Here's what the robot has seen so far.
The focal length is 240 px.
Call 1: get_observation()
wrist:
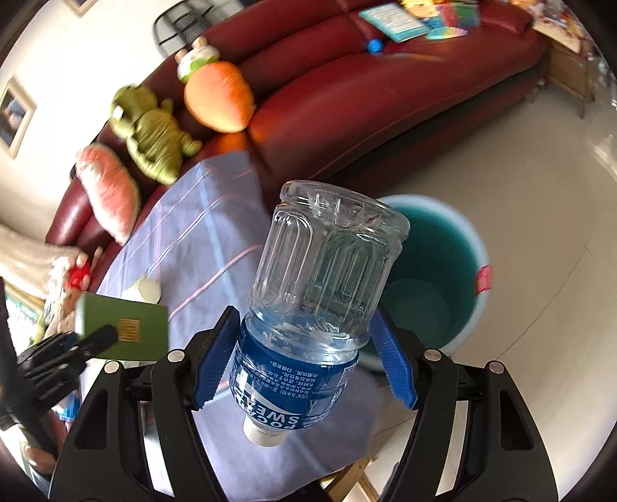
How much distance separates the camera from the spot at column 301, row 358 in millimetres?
84 mm
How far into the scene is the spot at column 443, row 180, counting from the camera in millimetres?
754 mm
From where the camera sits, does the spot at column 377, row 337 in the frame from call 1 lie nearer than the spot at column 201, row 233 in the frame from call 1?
yes
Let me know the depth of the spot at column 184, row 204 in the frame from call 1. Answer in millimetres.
494 mm
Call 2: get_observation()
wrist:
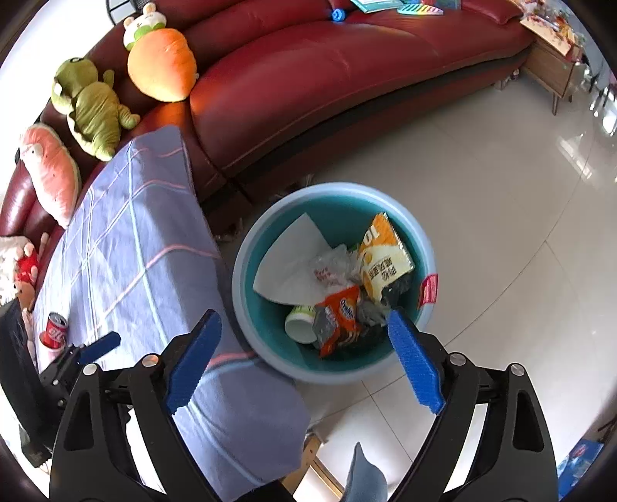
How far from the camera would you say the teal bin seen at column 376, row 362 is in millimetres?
210 mm
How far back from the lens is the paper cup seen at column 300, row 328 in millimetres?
322 mm
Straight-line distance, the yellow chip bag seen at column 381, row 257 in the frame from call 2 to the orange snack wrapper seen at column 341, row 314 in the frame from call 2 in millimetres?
94 mm
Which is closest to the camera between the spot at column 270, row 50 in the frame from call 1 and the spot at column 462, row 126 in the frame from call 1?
the spot at column 462, row 126 in the frame from call 1
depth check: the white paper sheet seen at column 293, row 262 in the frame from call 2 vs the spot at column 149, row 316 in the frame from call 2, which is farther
the white paper sheet seen at column 293, row 262 in the frame from call 2
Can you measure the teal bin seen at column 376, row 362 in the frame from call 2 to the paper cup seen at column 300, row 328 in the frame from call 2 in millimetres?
136 mm
